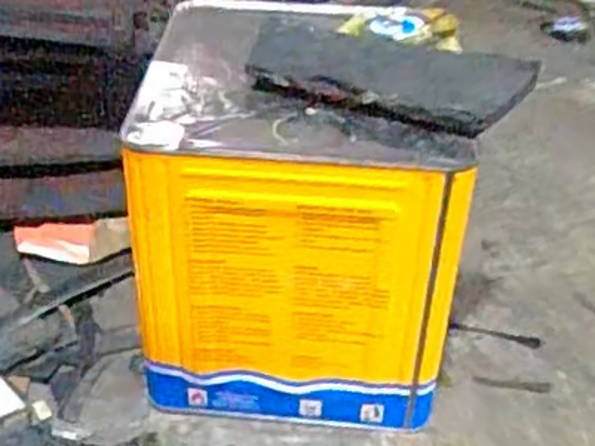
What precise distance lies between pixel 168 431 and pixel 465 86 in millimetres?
358

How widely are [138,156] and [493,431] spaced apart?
36.6 centimetres

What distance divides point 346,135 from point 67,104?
383mm

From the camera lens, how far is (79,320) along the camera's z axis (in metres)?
0.778

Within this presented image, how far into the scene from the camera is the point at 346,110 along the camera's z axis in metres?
0.580

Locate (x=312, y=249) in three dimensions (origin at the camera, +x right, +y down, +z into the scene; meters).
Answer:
(0.010, 0.018, 0.573)

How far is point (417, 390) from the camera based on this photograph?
66.1 cm

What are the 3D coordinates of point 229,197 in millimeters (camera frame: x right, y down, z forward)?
(-44, -16, 553)

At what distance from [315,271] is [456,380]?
0.732 feet

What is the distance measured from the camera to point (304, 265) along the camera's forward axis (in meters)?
0.583

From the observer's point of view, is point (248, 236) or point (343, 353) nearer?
point (248, 236)

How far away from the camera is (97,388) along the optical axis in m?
0.726

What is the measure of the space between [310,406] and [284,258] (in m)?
0.159

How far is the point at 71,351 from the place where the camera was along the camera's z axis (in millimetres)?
749

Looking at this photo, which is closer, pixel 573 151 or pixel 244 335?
pixel 244 335

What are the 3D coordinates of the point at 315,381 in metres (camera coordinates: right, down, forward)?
(0.013, 0.121, 0.662)

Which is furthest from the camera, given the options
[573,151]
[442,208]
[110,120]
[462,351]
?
[573,151]

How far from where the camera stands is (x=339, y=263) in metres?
0.578

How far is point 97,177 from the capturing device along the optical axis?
0.855 m

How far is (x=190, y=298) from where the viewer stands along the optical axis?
24.32 inches

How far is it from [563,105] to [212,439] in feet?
2.011

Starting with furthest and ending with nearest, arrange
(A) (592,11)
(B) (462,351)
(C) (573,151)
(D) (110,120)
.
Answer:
1. (A) (592,11)
2. (C) (573,151)
3. (D) (110,120)
4. (B) (462,351)

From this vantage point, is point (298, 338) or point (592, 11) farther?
point (592, 11)
